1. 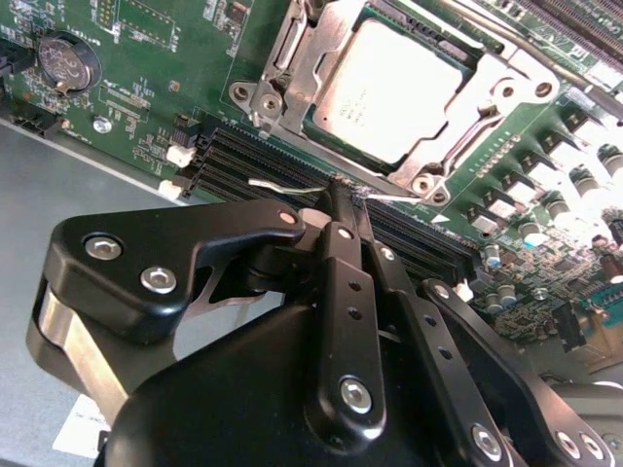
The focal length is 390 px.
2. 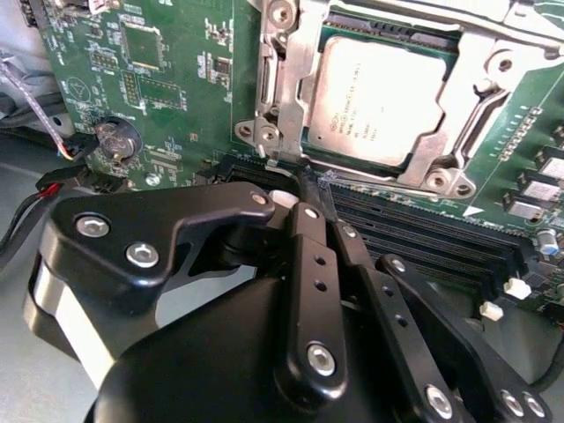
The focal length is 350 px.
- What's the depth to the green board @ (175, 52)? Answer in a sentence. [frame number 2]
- The estimated depth of the green board @ (175, 52) from the camera is 13.7 centimeters.
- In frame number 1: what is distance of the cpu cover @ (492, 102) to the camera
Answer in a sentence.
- The picture puts the cpu cover @ (492, 102) at a depth of 13.5 centimeters.
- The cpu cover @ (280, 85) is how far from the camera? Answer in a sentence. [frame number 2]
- In camera coordinates, the cpu cover @ (280, 85) has a depth of 12.7 centimeters.
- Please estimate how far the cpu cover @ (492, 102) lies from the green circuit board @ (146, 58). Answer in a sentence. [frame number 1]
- In the real scene, the cpu cover @ (492, 102) and the green circuit board @ (146, 58) are separated by 13.0 centimeters, point to point.
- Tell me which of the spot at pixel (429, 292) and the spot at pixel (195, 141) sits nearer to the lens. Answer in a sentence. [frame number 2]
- Out of the spot at pixel (429, 292) and the spot at pixel (195, 141), closest to the camera is the spot at pixel (429, 292).
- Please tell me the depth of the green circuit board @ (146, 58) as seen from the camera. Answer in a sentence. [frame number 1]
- The depth of the green circuit board @ (146, 58) is 14.8 centimeters.
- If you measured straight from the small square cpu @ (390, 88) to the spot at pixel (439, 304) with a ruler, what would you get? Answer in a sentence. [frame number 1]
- As the crow flies, the small square cpu @ (390, 88) to the spot at pixel (439, 304) is 7.4 centimeters.
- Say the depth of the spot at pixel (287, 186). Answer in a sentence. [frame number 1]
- The z-distance from the camera to the spot at pixel (287, 186) is 17.6 centimeters.
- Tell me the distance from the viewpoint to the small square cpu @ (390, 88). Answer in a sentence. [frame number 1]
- Measured from the camera, the small square cpu @ (390, 88) is 13.3 centimeters away.
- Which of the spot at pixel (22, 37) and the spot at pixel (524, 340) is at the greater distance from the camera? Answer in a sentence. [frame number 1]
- Comparing the spot at pixel (22, 37) with the spot at pixel (524, 340), the object at greater depth is the spot at pixel (524, 340).
